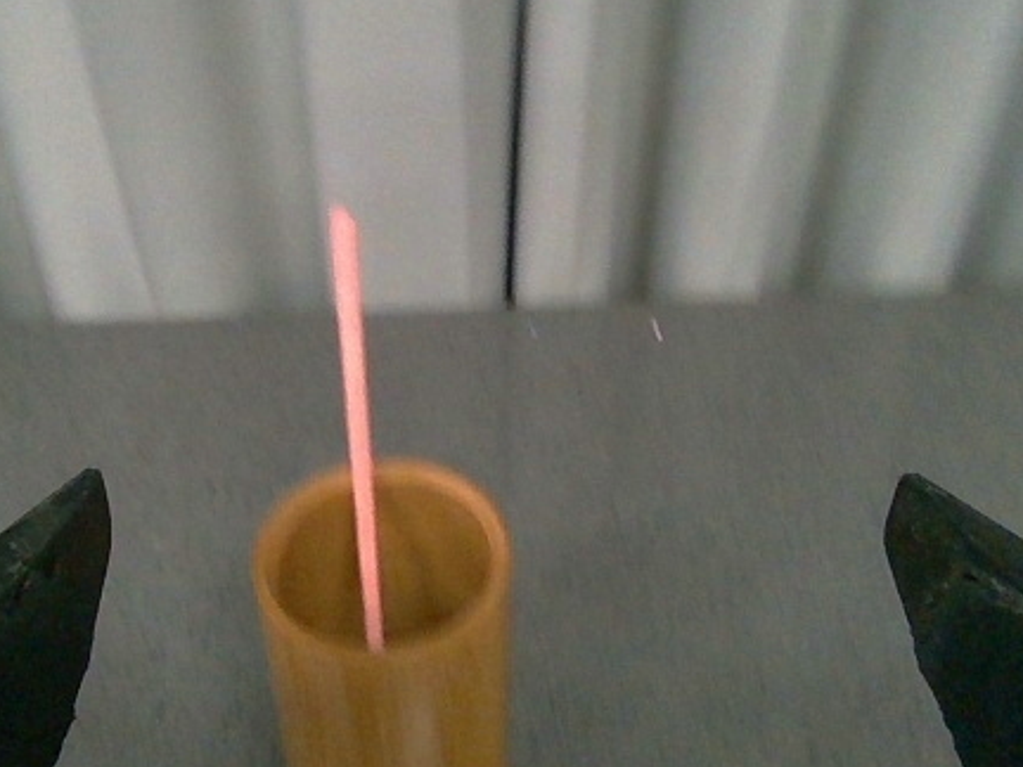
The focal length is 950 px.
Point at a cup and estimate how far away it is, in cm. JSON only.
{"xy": [394, 735], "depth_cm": 27.3}
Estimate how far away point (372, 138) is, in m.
0.587
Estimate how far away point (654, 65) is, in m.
0.608
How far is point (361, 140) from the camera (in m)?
0.589
